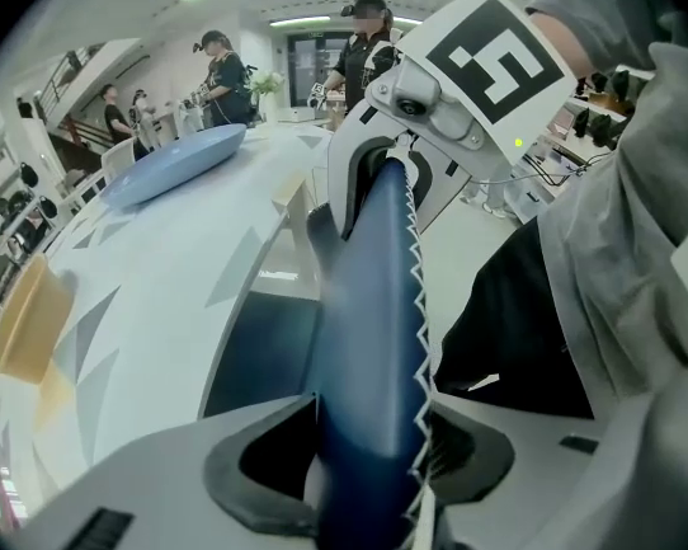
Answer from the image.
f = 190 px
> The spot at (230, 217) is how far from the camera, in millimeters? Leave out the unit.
159
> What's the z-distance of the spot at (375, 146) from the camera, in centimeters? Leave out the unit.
12.6
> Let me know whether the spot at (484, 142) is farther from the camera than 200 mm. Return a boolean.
False
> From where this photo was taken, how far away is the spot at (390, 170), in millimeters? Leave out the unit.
133
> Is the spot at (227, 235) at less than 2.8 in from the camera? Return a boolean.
False
